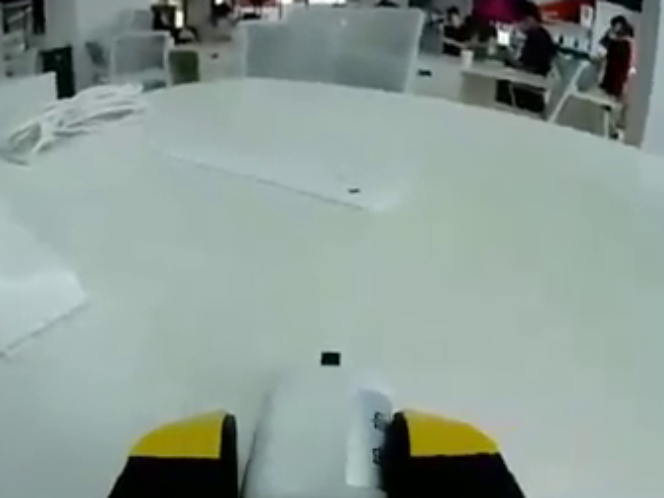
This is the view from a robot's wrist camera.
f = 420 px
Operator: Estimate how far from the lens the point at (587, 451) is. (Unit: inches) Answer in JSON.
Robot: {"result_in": 4.8}
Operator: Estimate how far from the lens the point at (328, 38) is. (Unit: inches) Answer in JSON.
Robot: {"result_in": 41.6}
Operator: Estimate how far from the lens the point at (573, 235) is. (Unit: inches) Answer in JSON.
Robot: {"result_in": 10.9}
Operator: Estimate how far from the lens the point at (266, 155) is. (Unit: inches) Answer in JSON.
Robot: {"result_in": 15.7}
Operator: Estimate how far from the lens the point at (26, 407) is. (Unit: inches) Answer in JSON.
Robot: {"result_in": 4.9}
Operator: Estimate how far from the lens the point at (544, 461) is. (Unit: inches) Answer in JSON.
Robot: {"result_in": 4.8}
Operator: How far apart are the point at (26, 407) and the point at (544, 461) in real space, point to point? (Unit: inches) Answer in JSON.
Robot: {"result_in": 7.7}
